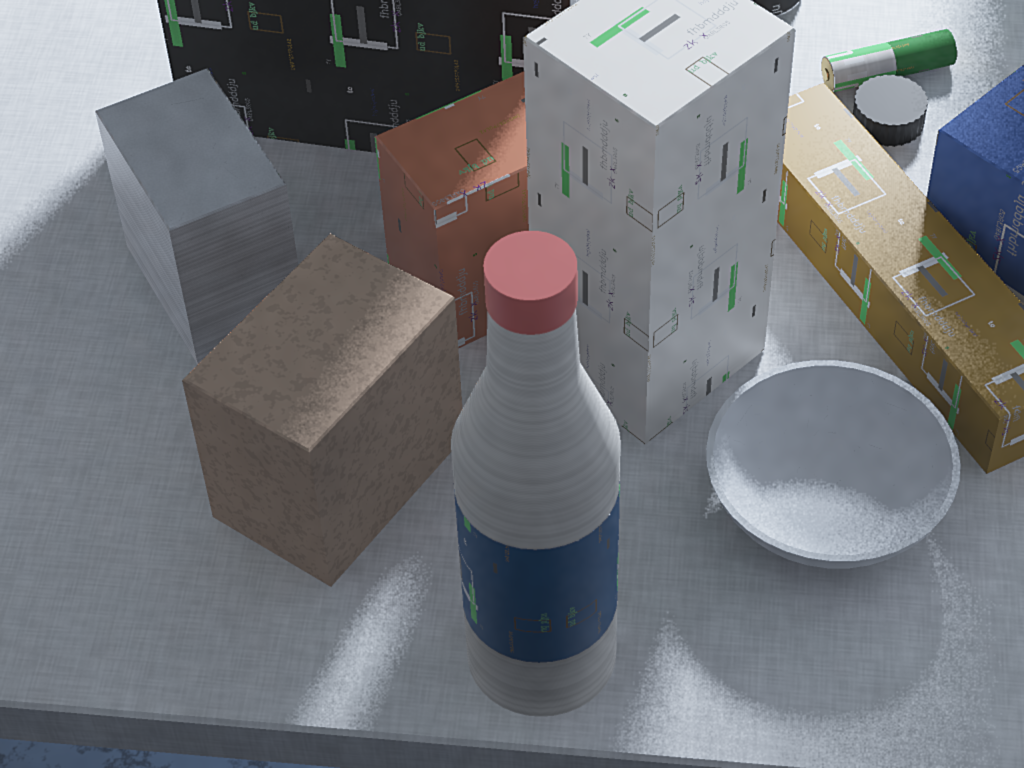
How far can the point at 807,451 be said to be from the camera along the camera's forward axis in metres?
0.94

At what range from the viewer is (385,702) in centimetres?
86.8

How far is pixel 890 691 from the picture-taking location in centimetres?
86.5

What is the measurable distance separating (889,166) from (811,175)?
36 millimetres

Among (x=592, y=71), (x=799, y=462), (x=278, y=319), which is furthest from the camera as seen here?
(x=799, y=462)

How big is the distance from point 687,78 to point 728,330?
157 mm

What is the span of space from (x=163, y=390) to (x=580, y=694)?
0.24 metres

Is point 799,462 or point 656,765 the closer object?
point 656,765

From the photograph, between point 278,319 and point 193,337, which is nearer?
point 278,319

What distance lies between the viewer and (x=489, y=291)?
0.70 m

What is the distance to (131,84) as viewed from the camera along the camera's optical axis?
3.601 ft

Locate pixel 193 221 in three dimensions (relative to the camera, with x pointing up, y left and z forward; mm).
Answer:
(68, 133, 915)

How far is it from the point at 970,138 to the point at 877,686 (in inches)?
9.71

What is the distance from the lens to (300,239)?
1.03 m

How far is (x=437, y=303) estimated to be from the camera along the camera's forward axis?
2.874ft

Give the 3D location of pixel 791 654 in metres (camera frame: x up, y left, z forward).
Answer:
(-0.108, -0.112, 0.877)

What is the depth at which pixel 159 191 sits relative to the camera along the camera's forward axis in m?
0.93

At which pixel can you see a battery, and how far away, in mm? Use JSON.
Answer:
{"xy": [889, 59], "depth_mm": 1071}
